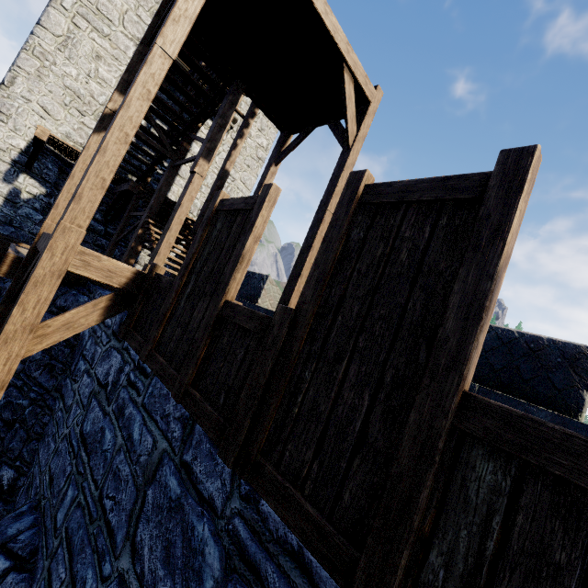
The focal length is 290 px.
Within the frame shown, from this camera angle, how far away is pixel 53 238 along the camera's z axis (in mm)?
3420

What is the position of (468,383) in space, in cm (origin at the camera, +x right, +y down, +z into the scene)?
(77, 40, 130)

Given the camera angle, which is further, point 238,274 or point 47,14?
point 47,14

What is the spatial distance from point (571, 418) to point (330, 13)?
748 centimetres

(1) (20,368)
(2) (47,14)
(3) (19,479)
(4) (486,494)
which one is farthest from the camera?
(2) (47,14)

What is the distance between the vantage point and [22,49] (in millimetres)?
9984

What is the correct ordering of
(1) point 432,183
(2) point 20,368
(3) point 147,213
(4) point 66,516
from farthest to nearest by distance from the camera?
(3) point 147,213, (2) point 20,368, (4) point 66,516, (1) point 432,183

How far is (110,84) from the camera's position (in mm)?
11531

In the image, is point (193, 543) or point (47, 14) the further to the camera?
point (47, 14)

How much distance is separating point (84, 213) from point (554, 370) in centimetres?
639

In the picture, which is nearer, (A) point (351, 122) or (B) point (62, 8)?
(A) point (351, 122)

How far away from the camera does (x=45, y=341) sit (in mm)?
3604

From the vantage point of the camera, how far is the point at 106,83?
1143 centimetres

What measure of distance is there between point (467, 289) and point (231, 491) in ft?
6.28

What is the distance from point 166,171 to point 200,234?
7.02 metres

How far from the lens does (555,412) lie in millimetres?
3811

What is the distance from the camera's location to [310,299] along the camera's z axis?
78.4 inches

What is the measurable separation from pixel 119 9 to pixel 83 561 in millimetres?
16618

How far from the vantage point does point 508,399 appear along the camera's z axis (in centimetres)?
394

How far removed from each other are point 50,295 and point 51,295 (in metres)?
0.02

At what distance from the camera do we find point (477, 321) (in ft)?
4.25

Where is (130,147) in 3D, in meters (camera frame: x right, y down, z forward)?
(-6.88, -6.15, 12.34)

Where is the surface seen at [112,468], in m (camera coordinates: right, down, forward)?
(-1.91, 1.84, 3.10)
